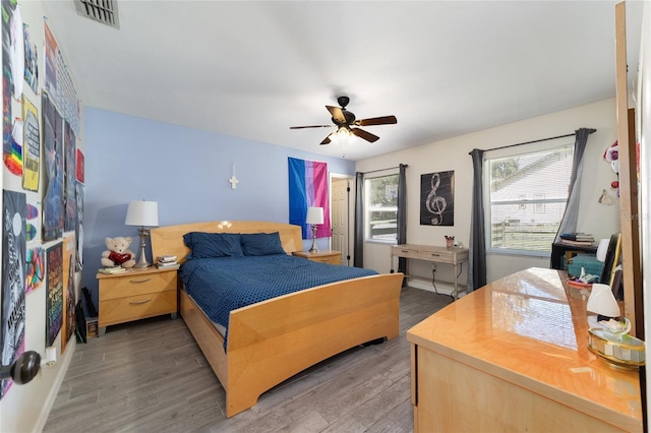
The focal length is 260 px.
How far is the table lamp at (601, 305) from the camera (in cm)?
94.3
